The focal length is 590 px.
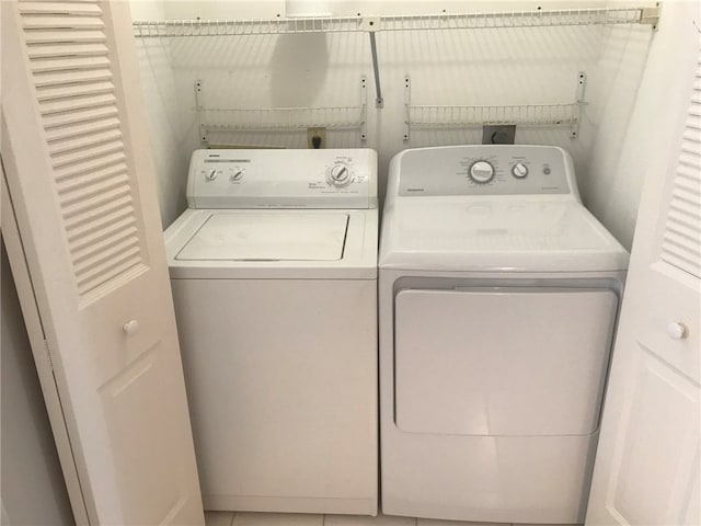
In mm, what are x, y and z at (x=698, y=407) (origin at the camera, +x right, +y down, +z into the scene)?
(749, 310, 1267)

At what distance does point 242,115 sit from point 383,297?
1032mm

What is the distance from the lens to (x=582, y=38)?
2.03 meters

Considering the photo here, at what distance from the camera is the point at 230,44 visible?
83.2 inches

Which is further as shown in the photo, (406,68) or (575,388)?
(406,68)

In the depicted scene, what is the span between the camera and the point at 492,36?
205 centimetres

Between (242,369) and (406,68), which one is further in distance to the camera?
(406,68)

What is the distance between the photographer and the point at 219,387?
1734 mm

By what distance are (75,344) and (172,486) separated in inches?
24.4

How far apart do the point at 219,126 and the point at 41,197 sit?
1208mm

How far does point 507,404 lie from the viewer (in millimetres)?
1673

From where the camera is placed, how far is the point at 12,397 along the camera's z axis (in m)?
1.22

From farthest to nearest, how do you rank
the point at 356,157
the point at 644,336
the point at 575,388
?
the point at 356,157
the point at 575,388
the point at 644,336

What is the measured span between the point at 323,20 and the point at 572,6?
84 cm

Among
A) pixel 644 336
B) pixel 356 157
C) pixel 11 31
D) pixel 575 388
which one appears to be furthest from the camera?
pixel 356 157

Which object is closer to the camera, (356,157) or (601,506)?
(601,506)

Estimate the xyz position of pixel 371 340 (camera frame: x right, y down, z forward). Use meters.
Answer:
(0.06, 0.21, 1.63)

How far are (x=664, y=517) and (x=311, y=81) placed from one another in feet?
5.66

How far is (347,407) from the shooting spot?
1.74 metres

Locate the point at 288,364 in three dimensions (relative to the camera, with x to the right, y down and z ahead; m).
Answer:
(-0.18, 0.29, 1.68)

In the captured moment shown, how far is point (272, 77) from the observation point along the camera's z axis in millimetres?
2152

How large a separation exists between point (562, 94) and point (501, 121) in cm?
23

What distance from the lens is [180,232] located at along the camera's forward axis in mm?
1805
